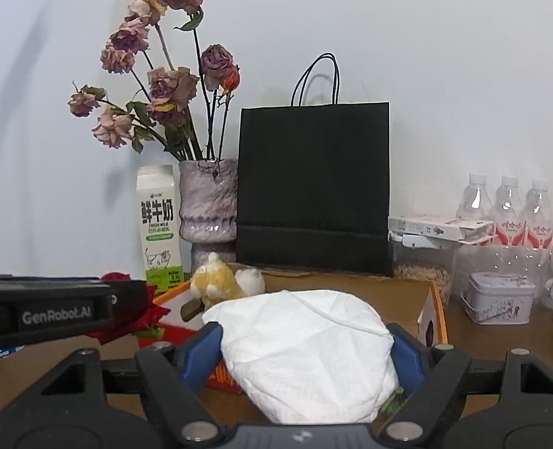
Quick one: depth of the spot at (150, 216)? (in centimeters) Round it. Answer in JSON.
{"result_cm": 59}
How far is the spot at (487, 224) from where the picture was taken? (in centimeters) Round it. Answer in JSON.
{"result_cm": 45}
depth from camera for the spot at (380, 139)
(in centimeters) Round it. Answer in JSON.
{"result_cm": 48}
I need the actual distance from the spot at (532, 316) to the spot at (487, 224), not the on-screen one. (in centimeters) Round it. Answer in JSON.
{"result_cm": 19}
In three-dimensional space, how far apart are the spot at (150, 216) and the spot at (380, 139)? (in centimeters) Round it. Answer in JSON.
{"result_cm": 40}
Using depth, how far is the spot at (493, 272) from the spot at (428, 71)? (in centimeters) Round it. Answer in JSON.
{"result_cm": 37}
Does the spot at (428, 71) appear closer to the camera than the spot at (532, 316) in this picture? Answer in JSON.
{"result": false}
